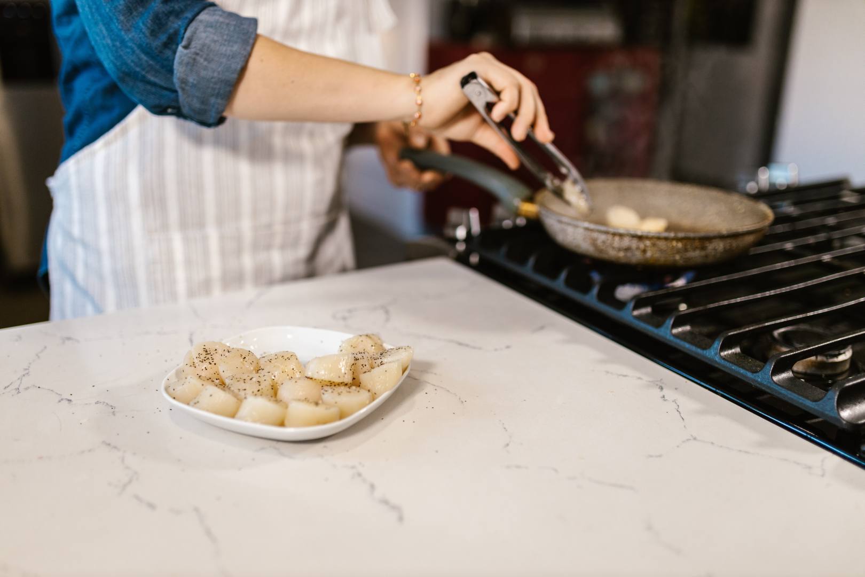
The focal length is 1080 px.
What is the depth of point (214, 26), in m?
1.014
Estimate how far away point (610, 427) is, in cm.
89.5
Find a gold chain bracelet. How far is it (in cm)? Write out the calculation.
Pixel: (417, 100)
Edge pixels: (416, 125), (417, 72)
Span in the image = √((417 - 416)² + (125 - 72)²) = 53 px
Physical span ≈ 5.4 cm
Distance = focal length × physical span / span in the image = 1080 × 5.4 / 53 = 110.0 cm
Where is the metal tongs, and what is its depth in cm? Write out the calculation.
Pixel: (549, 181)
Edge pixels: (463, 77), (589, 210)
Span in the image = √((589 - 463)² + (210 - 77)²) = 183 px
Physical span ≈ 19.9 cm
Distance = focal length × physical span / span in the image = 1080 × 19.9 / 183 = 117.4 cm
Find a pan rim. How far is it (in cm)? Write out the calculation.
Pixel: (665, 234)
Edge pixels: (541, 213), (771, 224)
Span in the image = √((771 - 541)² + (224 - 213)²) = 230 px
Physical span ≈ 23.5 cm
Distance = focal length × physical span / span in the image = 1080 × 23.5 / 230 = 110.3 cm
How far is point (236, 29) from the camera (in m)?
1.019
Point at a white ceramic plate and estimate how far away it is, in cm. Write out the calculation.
Pixel: (305, 352)
Edge pixels: (166, 399), (410, 366)
Span in the image = √((410 - 166)² + (399 - 366)²) = 246 px
Physical span ≈ 22.1 cm
Distance = focal length × physical span / span in the image = 1080 × 22.1 / 246 = 97.0 cm
